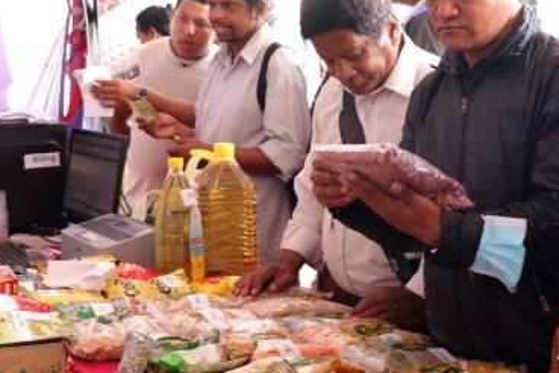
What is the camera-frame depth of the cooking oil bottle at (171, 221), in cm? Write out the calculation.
Edges: (173, 156), (170, 272)
True span parallel to the image plane ≈ 36.3 cm
Span in the image = sqrt((173 - 170)^2 + (272 - 156)^2) = 116 px
Focal length ≈ 990 px
Depth = focal length * true span / span in the image = 990 * 36.3 / 116 = 309.8 cm
